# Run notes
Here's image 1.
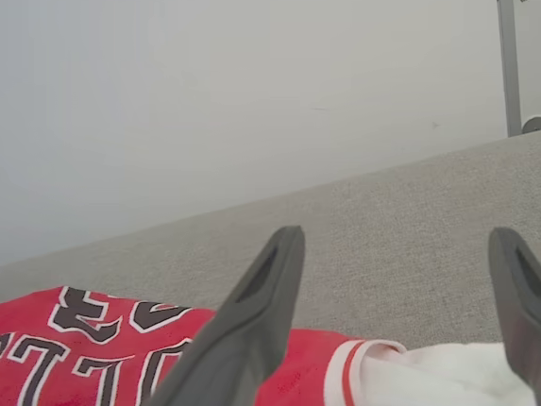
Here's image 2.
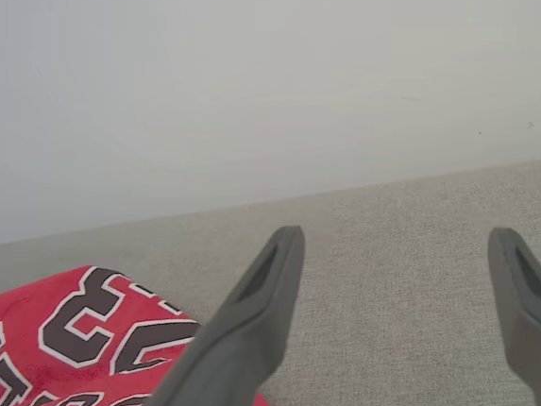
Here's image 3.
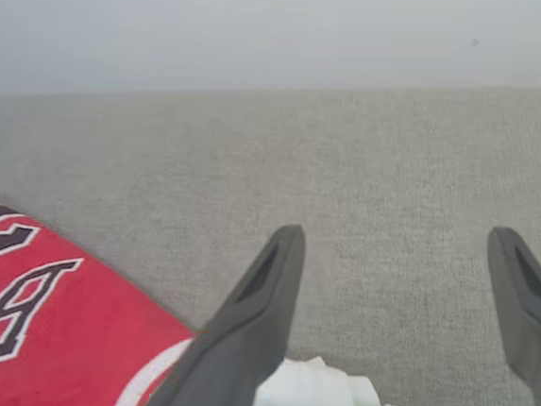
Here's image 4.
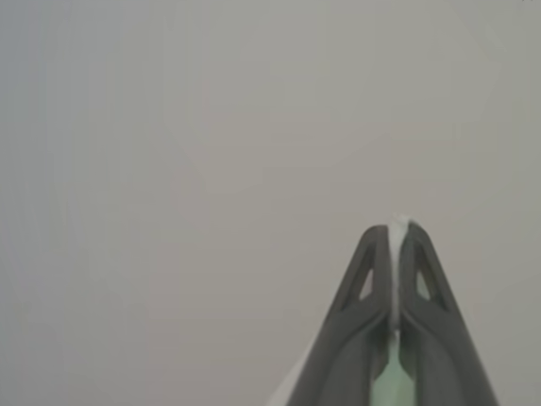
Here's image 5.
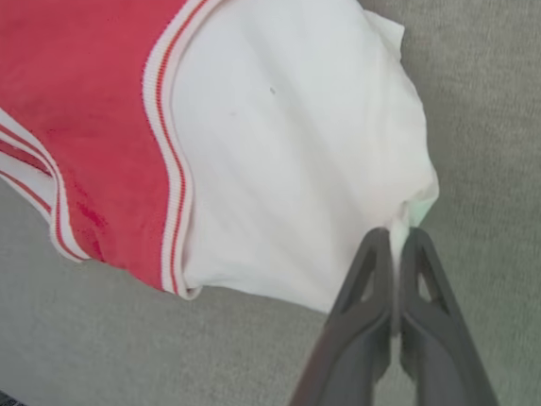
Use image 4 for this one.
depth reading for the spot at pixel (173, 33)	37 cm
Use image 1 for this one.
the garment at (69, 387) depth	28 cm
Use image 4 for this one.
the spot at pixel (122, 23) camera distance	38 cm
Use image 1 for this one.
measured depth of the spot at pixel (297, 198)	47 cm
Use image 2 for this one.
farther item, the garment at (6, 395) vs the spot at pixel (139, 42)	The spot at pixel (139, 42)
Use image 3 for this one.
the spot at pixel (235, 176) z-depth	35 cm
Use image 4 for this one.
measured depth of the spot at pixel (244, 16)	35 cm
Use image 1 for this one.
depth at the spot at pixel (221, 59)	57 cm
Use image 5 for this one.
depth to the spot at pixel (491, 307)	16 cm
